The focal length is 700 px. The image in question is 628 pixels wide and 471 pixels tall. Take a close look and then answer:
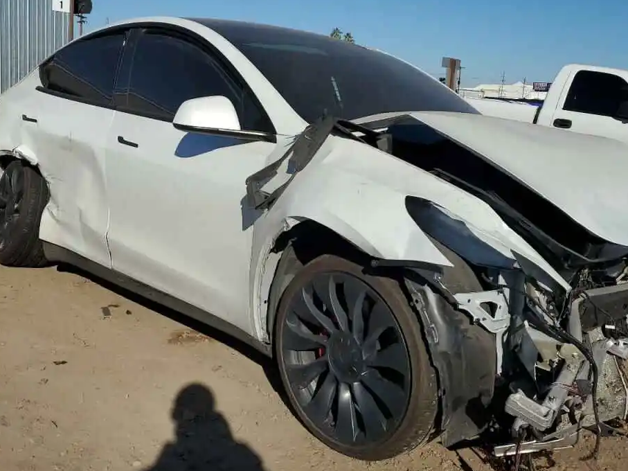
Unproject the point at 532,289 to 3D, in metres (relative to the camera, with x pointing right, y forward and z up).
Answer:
(0.80, 2.58, -0.20)

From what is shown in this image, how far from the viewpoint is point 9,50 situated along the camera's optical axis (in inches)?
735

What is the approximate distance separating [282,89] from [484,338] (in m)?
1.51

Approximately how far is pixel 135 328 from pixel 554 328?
2.43m

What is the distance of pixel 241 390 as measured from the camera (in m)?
3.36

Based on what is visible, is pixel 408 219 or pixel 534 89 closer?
pixel 408 219

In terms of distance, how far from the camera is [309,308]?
2845 millimetres

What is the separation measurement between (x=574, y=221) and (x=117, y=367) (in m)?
2.29

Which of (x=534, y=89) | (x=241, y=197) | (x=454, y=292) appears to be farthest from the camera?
(x=534, y=89)

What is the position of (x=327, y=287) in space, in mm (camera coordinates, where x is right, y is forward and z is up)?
(55, 2779, -206)

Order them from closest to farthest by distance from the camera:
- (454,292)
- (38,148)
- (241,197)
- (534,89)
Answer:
(454,292) < (241,197) < (38,148) < (534,89)

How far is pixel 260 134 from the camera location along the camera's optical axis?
3048mm

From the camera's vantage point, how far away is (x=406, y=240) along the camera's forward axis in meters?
2.46

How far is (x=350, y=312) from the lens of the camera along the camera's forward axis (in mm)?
2736

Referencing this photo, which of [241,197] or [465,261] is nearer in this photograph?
[465,261]

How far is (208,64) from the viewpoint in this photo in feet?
11.5

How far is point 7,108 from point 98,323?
5.56 feet

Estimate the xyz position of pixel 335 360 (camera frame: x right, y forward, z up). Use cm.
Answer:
(9, 282, -50)

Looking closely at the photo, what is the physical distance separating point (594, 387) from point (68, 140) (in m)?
3.08

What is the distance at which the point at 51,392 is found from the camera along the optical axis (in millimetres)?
3259

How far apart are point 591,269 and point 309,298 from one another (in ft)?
3.75

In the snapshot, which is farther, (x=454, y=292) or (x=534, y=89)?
(x=534, y=89)

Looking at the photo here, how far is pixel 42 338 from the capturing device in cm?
383
